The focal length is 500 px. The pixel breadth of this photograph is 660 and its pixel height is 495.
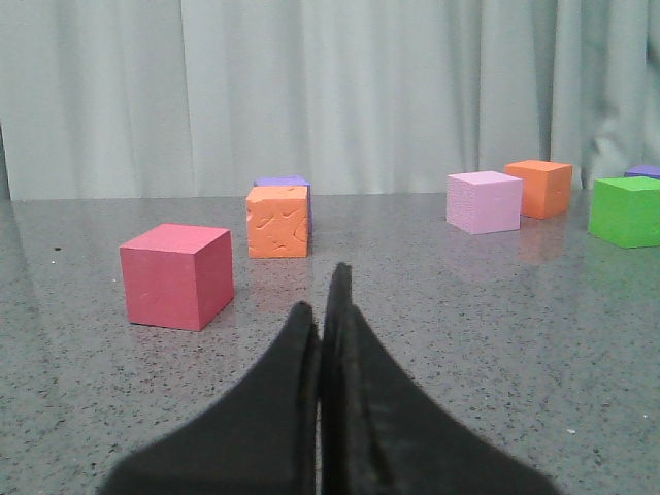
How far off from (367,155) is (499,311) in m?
0.436

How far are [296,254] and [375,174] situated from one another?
0.312 metres

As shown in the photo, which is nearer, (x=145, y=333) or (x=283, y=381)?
(x=283, y=381)

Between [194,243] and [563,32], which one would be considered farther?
[563,32]

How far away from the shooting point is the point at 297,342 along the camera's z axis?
99mm

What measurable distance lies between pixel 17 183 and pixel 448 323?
730 mm

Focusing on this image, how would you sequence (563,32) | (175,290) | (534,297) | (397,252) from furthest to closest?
(563,32)
(397,252)
(534,297)
(175,290)

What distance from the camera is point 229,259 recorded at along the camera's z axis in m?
0.409

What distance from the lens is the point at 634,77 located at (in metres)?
0.742

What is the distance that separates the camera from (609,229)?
54.0cm

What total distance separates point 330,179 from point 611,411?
56.7 cm

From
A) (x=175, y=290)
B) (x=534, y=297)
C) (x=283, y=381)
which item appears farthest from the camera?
(x=534, y=297)

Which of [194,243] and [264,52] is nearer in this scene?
[194,243]

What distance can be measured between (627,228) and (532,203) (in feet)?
0.433

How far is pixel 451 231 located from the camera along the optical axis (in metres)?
0.593

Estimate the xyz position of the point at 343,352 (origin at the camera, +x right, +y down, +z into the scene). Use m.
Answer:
(0.002, 0.024, 0.094)

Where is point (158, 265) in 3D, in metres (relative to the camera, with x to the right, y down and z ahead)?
(-0.123, 0.029, 0.362)

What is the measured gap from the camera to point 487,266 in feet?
1.580

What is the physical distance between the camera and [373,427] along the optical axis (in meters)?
0.068

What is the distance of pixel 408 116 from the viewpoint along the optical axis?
76.2cm

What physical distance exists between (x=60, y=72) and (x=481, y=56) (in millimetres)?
616

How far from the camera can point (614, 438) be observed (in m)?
0.253

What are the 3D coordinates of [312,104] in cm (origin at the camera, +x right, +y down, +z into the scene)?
(-2.7, -18.1, 76.4)
